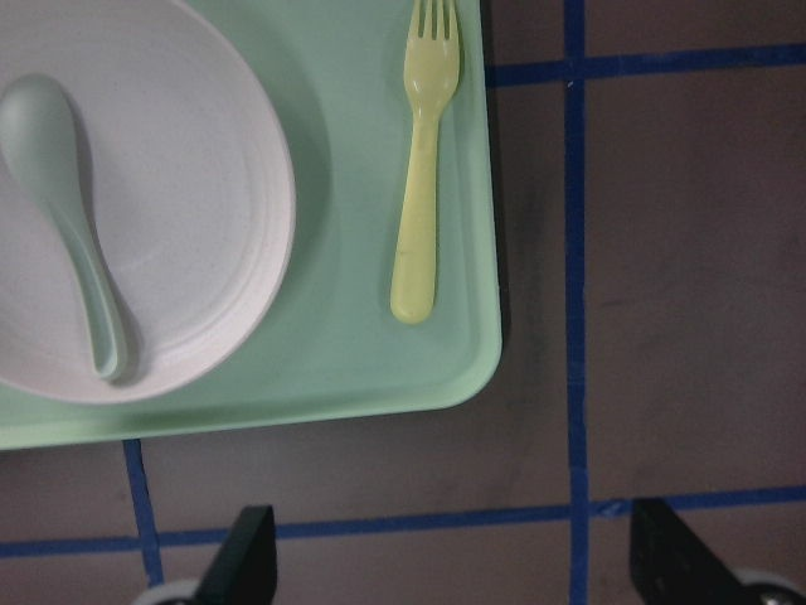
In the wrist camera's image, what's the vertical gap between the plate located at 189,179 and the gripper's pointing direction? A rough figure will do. up 10 cm
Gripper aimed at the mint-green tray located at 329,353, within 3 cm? no
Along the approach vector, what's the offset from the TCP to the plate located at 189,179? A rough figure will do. about 13 cm
